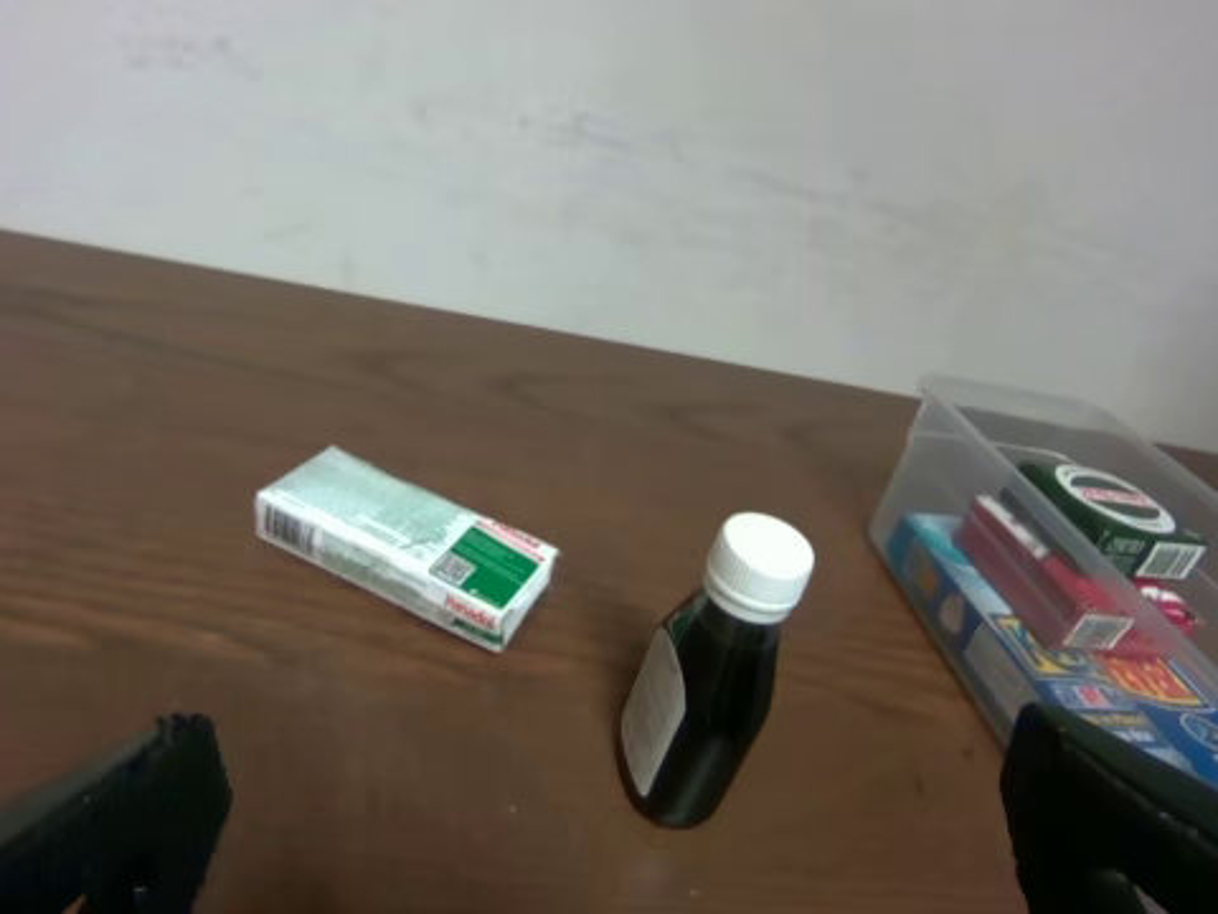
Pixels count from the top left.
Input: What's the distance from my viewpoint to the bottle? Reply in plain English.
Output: Looks like 25.9 centimetres.
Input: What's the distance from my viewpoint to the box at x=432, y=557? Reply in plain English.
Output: Looks like 33.4 centimetres.
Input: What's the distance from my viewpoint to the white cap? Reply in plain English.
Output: Looks like 24.2 centimetres.
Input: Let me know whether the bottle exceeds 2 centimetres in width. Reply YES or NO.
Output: YES
